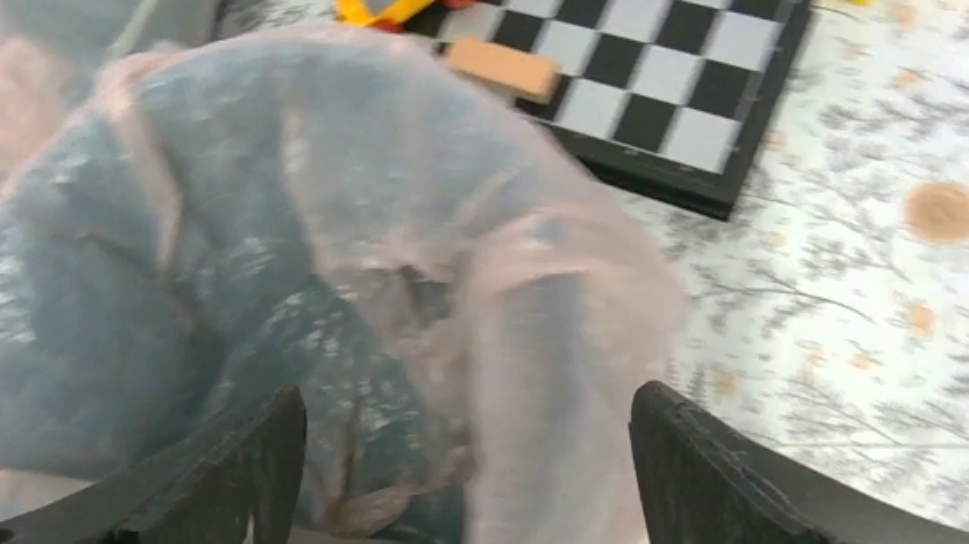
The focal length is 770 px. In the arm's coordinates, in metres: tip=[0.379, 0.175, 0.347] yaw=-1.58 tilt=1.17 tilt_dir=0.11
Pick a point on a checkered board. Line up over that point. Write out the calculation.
Checkered board: at (669, 27)
Where the gripper would land: (530, 432)
Error right in the picture ~ 0.045 m
Error up in the picture ~ 0.285 m
Picture right, in the arm's axes = (cos(yaw), sin(yaw)) = (cos(-1.58), sin(-1.58)) = (-0.009, -1.000)
Picture up, in the arm's axes = (-sin(yaw), cos(yaw)) = (1.000, -0.009)
Move = error right * picture right + error up * picture up = 0.045 * (-0.009, -1.000) + 0.285 * (1.000, -0.009) = (0.285, -0.048) m
Target = tip + move = (0.379, 0.175) + (0.285, -0.048) = (0.664, 0.127) m
Distance to move = sqrt(0.285**2 + (-0.048)**2) = 0.289 m
Lined up before moving (within 0.02 m)? 0.289 >= 0.02, so no
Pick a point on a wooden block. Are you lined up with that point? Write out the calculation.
Wooden block: at (508, 68)
Where the gripper would land: (530, 432)
Error right in the picture ~ -0.058 m
Error up in the picture ~ 0.265 m
Picture right, in the arm's axes = (cos(yaw), sin(yaw)) = (cos(-1.58), sin(-1.58)) = (-0.009, -1.000)
Picture up, in the arm's axes = (-sin(yaw), cos(yaw)) = (1.000, -0.009)
Move = error right * picture right + error up * picture up = -0.058 * (-0.009, -1.000) + 0.265 * (1.000, -0.009) = (0.266, 0.056) m
Target = tip + move = (0.379, 0.175) + (0.266, 0.056) = (0.645, 0.231) m
Distance to move = sqrt(0.266**2 + 0.056**2) = 0.272 m
Lined up (within 0.02 m)? 0.272 >= 0.02, so no
